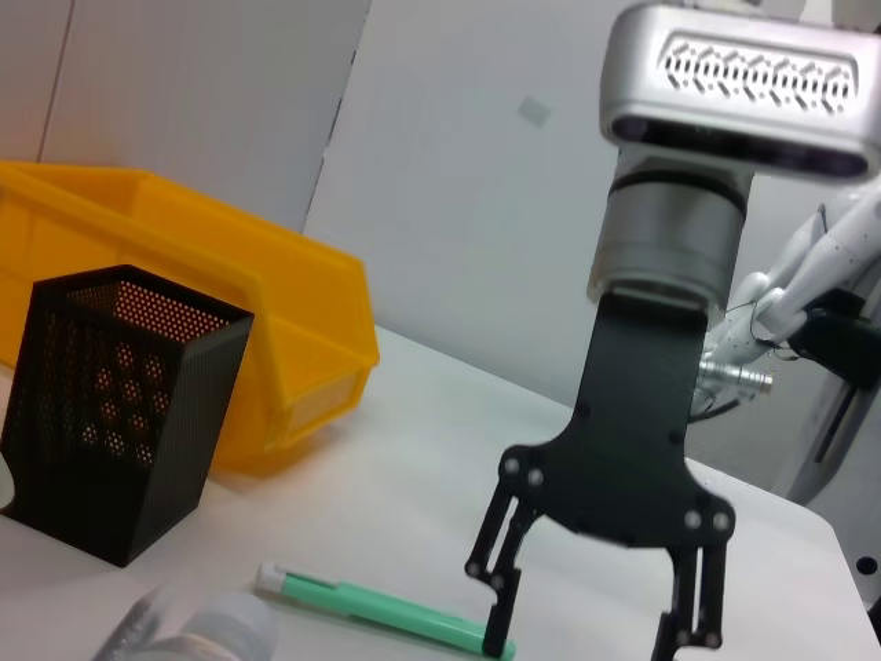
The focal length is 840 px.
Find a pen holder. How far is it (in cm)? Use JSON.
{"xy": [130, 357], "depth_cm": 35.0}
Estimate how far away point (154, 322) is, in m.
0.422
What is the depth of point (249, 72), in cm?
70.9
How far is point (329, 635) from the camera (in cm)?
37.7
